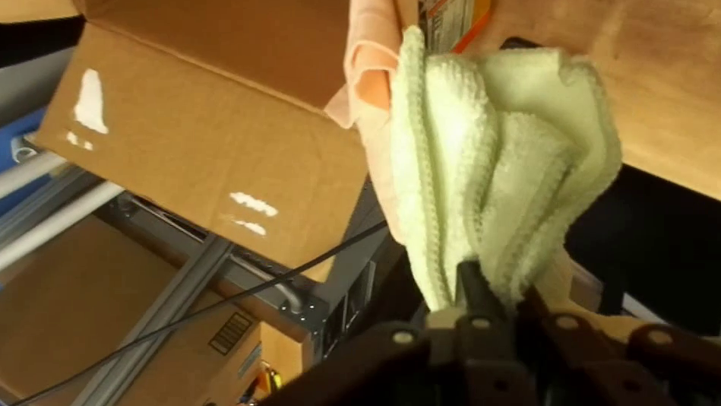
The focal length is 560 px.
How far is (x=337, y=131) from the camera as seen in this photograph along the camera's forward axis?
0.38 meters

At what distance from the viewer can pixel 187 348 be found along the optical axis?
991mm

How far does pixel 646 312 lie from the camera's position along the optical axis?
112.9cm

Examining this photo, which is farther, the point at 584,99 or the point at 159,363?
the point at 159,363

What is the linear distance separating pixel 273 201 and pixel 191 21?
17.6 cm

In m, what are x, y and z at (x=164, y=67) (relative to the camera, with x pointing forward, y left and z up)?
(0.435, 0.148, 0.102)

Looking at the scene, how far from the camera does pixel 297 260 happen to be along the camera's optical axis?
1.273ft

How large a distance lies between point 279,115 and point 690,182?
1.127 feet

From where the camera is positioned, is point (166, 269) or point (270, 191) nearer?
point (270, 191)

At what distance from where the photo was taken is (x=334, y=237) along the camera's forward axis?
0.38 metres

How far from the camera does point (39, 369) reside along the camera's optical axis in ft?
3.08

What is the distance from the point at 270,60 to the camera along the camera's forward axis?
1.403 ft

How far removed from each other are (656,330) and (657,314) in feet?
3.85

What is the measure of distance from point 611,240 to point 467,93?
1182 millimetres

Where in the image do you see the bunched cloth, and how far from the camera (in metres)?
(510, 153), 0.155 metres

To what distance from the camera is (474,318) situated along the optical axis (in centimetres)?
12.6

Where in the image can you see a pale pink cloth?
(369, 61)

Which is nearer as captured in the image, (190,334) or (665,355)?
(665,355)

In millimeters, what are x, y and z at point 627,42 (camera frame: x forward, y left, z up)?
(410, -199, 120)
